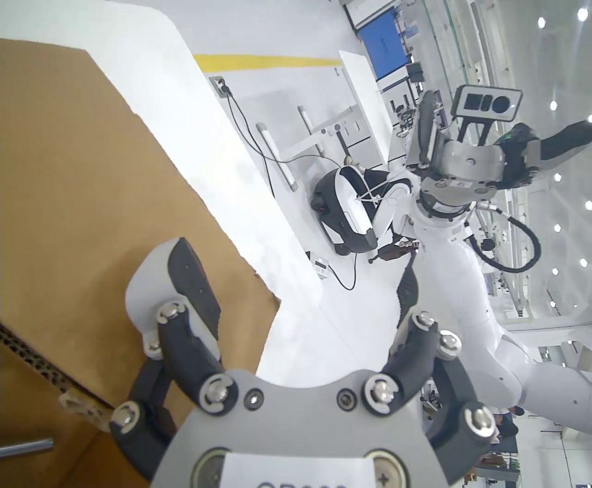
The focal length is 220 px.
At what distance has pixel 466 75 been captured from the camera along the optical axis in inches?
173.90

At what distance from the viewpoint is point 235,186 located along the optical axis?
1.229 feet

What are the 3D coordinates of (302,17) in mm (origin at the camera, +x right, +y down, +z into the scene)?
(9, -2697, 2465)

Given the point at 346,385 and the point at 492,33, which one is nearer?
the point at 346,385

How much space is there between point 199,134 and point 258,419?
386mm

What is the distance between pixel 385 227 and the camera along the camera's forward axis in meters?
1.824

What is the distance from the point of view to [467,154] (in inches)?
8.25

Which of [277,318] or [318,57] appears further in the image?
[318,57]

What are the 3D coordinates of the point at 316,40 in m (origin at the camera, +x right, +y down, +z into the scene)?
(0.185, -2.553, 2.650)

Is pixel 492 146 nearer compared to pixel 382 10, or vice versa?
pixel 492 146

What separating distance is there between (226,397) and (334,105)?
10.373ft

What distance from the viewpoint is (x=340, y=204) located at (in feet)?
5.259

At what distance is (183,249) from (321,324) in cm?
151.1

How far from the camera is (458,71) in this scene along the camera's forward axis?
446.1cm

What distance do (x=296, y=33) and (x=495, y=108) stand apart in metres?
2.965

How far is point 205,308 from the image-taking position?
96 millimetres

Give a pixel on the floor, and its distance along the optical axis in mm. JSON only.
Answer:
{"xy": [299, 221], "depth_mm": 1600}

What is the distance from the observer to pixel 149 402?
0.068m
